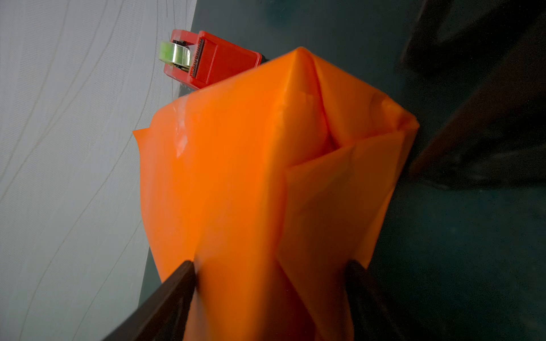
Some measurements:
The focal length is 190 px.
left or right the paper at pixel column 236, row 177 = Left.
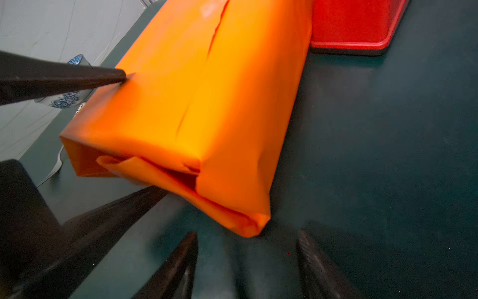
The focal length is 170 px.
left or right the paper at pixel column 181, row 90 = Left.
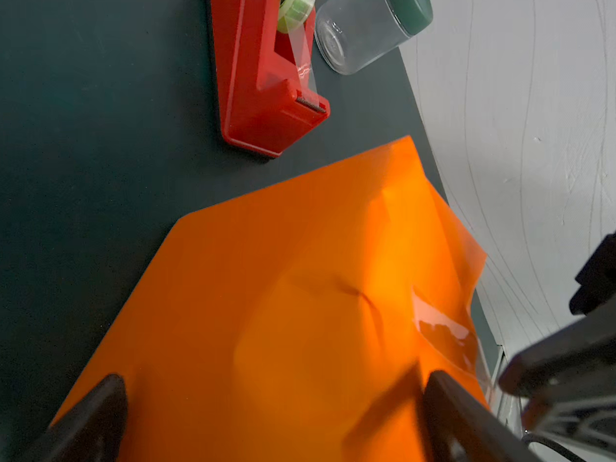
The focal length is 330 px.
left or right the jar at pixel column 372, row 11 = Right.
